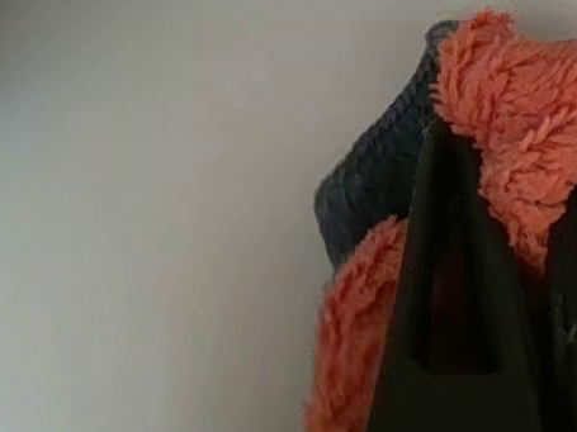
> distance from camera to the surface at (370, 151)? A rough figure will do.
In camera coordinates, the surface at (370, 151) has a depth of 14cm.
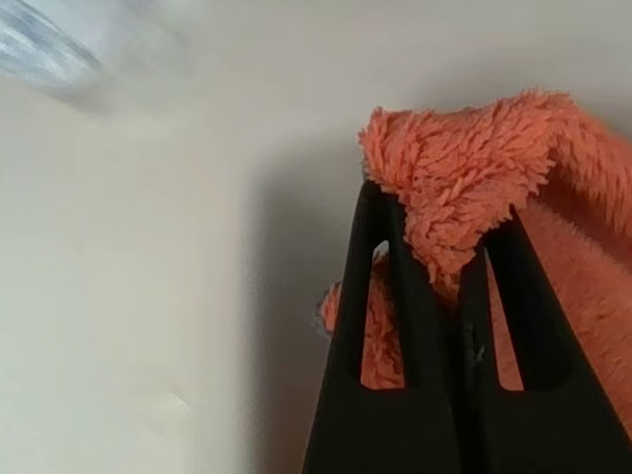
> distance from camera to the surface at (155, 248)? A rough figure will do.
In camera coordinates, the surface at (155, 248) has a depth of 24cm.
